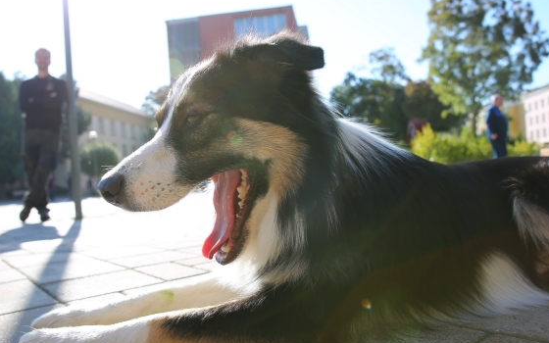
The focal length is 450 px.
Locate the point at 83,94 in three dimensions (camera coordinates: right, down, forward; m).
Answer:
(-23.02, -9.26, 55.70)

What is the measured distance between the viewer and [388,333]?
1.97 meters

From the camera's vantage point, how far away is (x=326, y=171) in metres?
2.23

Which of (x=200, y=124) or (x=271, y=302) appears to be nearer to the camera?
(x=271, y=302)

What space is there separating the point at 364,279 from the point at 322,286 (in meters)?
0.21

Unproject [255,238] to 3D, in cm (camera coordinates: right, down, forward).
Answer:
(-10, 35, 236)

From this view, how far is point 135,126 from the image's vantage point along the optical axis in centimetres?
6536

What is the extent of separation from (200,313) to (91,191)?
45.5 meters

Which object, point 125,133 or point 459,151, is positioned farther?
point 125,133

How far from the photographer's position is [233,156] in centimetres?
233

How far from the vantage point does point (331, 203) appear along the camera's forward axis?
2.17 meters

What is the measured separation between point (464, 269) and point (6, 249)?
545 cm

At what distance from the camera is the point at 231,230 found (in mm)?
2381

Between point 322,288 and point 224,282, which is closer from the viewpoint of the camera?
point 322,288

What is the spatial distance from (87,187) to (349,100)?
28.5m

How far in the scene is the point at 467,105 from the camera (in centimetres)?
2743

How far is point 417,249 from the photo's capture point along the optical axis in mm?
2170

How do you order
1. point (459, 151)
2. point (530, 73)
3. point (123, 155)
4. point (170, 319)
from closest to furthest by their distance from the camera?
1. point (170, 319)
2. point (459, 151)
3. point (530, 73)
4. point (123, 155)

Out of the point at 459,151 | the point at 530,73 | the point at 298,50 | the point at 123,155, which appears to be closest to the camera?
the point at 298,50

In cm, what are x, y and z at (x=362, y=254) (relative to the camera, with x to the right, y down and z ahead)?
(40, 38, 205)

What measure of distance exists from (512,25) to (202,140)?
28.7 m

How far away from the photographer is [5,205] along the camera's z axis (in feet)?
82.1

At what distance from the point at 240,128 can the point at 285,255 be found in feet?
2.24
